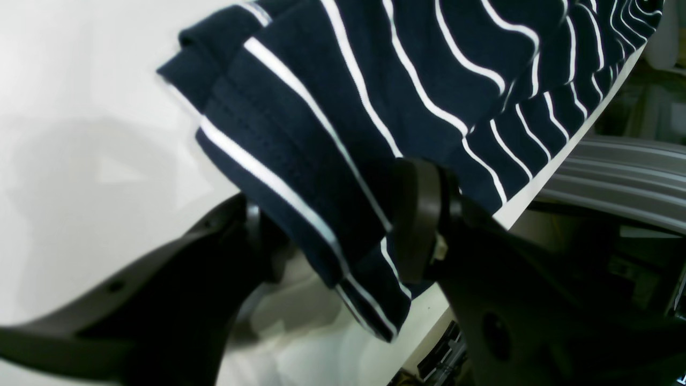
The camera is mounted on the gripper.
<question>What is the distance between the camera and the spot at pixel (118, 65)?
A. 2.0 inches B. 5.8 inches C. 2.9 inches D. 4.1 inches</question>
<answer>D</answer>
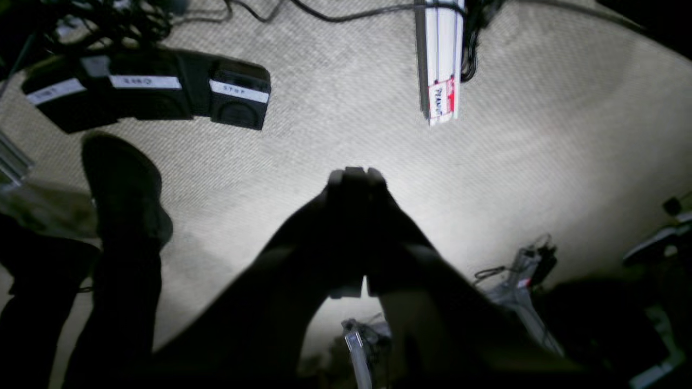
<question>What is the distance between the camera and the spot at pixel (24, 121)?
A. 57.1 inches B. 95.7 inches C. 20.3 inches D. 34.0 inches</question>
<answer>C</answer>
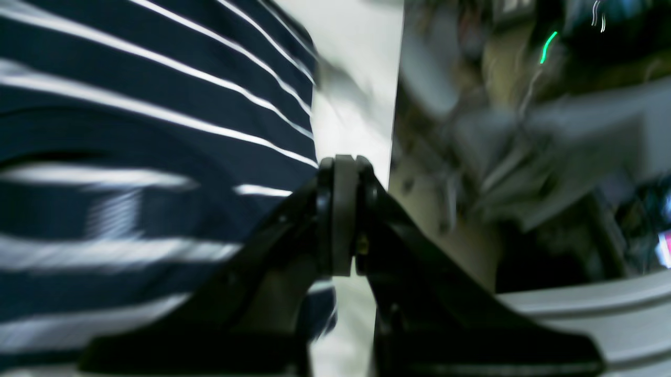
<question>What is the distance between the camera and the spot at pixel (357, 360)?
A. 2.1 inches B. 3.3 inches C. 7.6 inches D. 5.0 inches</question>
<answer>C</answer>
